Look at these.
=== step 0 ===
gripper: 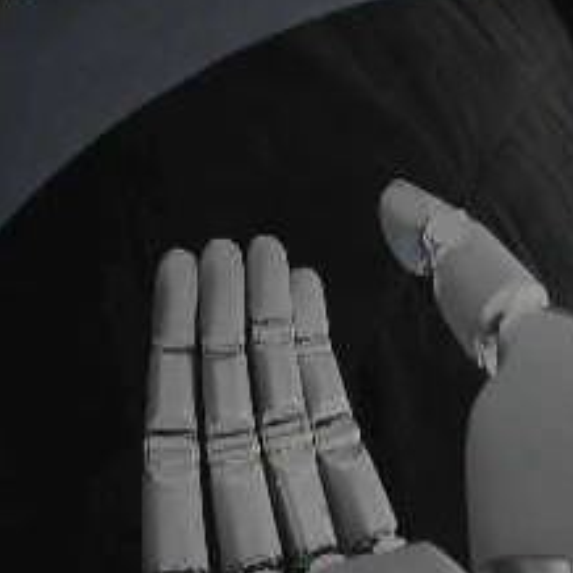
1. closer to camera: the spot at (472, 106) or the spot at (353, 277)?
the spot at (353, 277)
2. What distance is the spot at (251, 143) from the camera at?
663mm
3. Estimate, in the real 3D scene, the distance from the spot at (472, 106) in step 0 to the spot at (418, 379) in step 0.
899mm
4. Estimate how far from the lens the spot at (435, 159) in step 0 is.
936mm
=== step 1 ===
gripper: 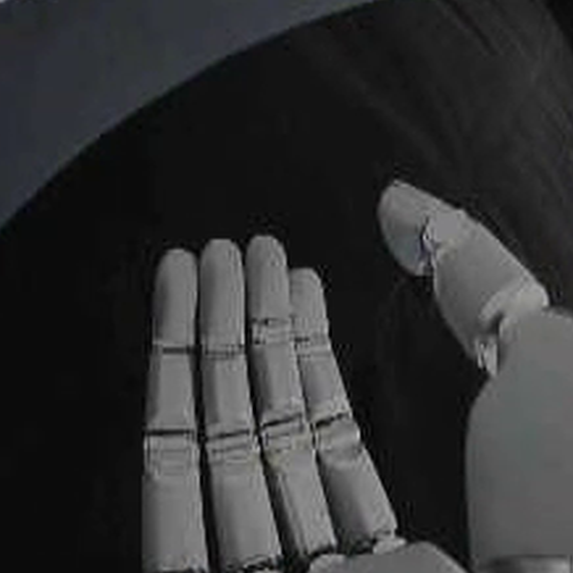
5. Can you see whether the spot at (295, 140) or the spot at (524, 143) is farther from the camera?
the spot at (524, 143)
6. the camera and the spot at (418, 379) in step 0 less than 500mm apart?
no
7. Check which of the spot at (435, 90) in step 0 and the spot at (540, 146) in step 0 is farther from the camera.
the spot at (540, 146) in step 0
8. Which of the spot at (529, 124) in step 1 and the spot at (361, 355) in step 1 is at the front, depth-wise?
the spot at (361, 355) in step 1
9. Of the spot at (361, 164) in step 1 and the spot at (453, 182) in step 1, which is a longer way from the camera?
the spot at (453, 182) in step 1
